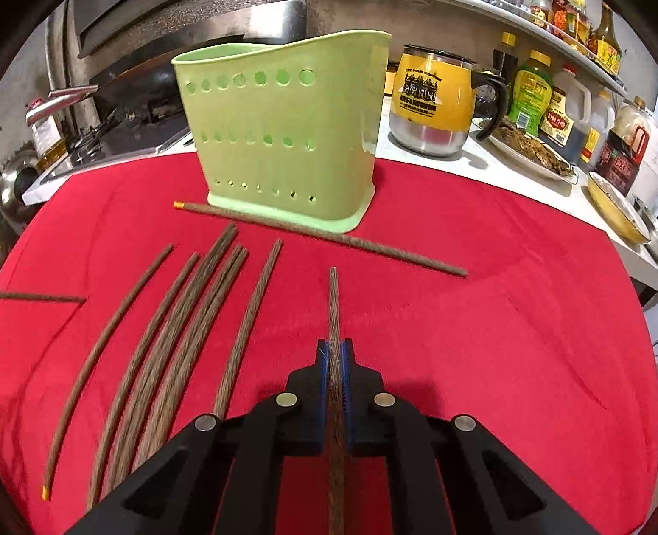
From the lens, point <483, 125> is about 34.0 centimetres away.
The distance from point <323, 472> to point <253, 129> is 19.3 centimetres.
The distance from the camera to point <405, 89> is 23.2 centimetres.
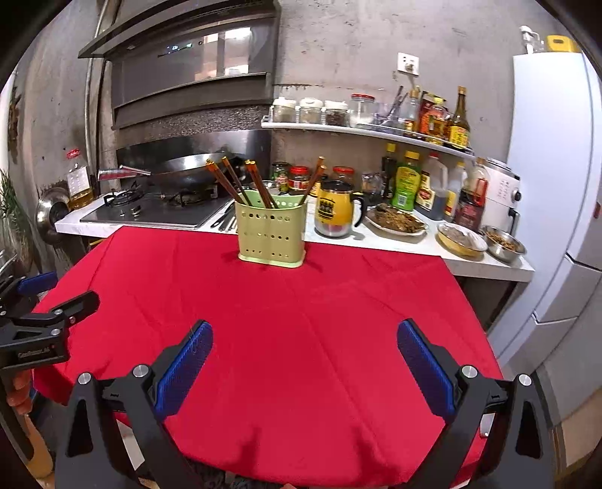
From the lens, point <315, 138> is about 81.9 centimetres away.
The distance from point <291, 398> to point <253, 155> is 88.4 centimetres.
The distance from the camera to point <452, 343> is 31.2 centimetres.
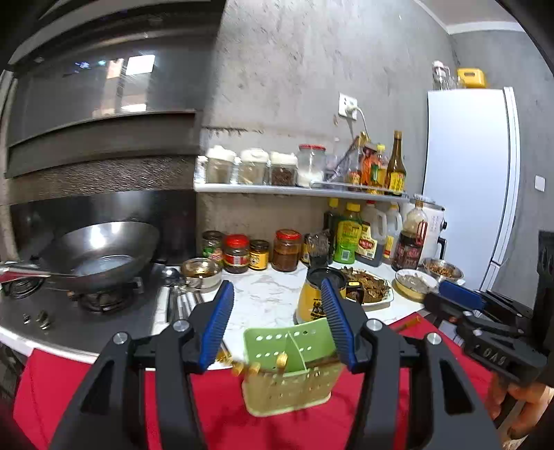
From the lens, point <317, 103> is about 64.4 centimetres away.
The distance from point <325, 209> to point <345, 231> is 11.0 centimetres.
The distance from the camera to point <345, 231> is 77.5 centimetres.
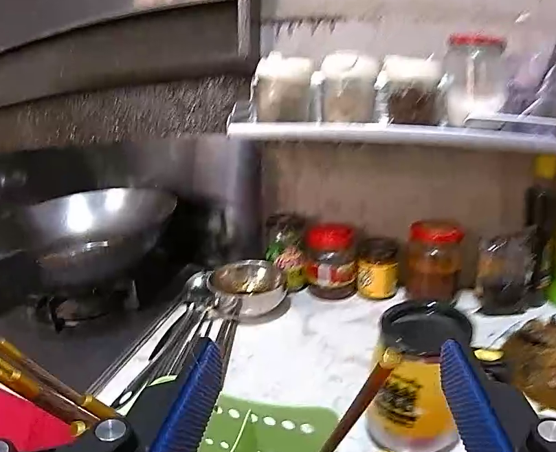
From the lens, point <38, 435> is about 38.2 centimetres away.
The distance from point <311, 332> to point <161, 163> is 41.8 centimetres.
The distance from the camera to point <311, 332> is 59.7 centimetres.
